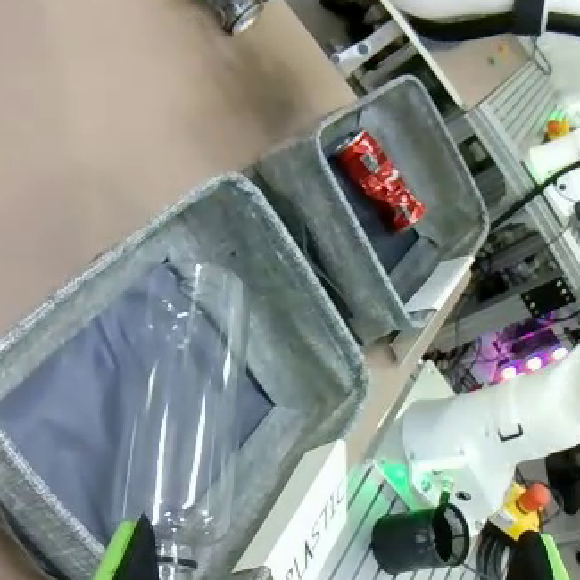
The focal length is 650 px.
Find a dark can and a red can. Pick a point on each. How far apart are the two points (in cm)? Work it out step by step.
Dark can: at (232, 4), depth ≈ 66.0 cm
Red can: at (359, 156), depth ≈ 72.2 cm
Difference across the image ≈ 22.8 cm
Depth difference = 72.2 - 66.0 = 6.2 cm
Straight-line distance = sqrt(difference across the image^2 + depth difference^2) = sqrt(22.8^2 + 6.2^2) = 23.6 cm
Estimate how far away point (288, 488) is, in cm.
49.5
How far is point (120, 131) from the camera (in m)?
0.552
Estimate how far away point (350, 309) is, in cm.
63.8
